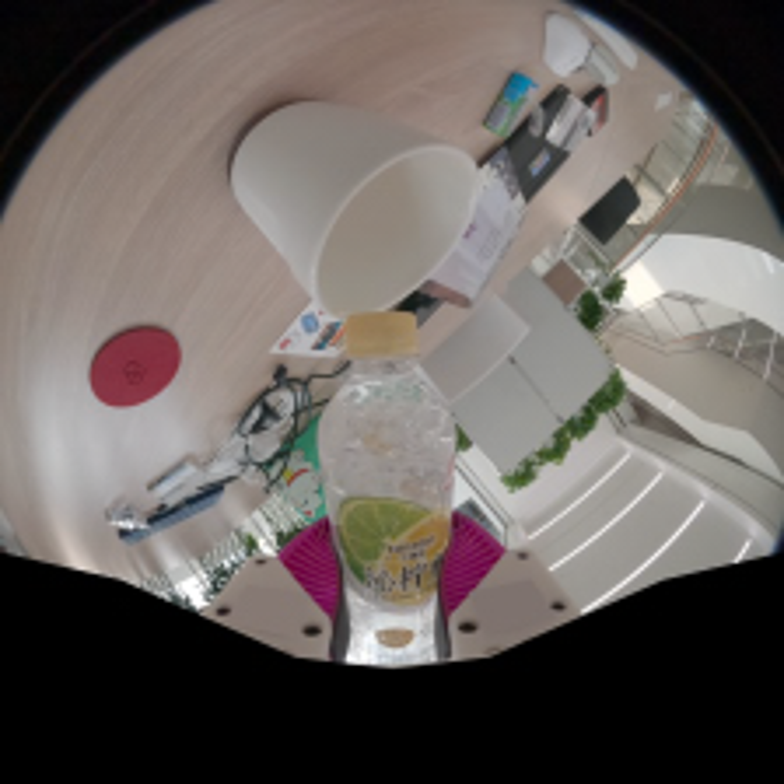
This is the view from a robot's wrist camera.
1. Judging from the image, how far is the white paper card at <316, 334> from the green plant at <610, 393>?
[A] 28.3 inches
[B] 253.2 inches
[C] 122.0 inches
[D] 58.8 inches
C
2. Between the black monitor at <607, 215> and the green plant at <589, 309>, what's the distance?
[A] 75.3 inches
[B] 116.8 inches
A
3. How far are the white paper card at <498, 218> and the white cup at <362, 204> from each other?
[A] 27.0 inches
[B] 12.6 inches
B
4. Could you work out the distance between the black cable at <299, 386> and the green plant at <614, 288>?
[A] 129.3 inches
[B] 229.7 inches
A
